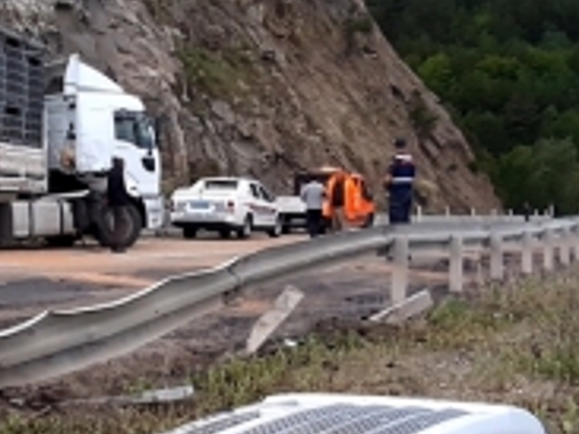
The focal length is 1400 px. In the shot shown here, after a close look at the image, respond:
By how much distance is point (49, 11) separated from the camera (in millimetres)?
38570

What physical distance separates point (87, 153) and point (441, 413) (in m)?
20.4

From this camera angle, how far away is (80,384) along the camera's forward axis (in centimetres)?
797

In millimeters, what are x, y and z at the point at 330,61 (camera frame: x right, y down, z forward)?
(1541, -6216, 57891)

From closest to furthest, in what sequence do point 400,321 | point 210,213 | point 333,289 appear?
1. point 400,321
2. point 333,289
3. point 210,213

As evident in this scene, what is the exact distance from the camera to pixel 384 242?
11015mm

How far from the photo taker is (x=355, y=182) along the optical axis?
38.7m

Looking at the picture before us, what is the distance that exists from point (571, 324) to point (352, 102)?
155ft

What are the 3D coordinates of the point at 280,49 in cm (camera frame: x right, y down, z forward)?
(-45, -634, 5417)

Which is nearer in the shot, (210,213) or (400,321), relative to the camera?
(400,321)

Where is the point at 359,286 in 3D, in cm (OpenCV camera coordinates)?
(73, 76, 1536)

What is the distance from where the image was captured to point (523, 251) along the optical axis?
15.7 m

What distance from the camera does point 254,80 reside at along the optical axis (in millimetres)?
50138

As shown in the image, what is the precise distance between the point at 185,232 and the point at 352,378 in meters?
26.5

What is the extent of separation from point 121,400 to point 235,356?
1.92 meters

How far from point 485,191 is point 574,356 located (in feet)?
197

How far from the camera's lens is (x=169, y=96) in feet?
141

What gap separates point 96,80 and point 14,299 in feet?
48.9

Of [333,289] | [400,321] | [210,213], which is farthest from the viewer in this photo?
[210,213]

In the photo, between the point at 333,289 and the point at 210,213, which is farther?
the point at 210,213

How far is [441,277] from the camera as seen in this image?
55.8ft

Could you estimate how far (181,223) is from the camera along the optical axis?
109 ft
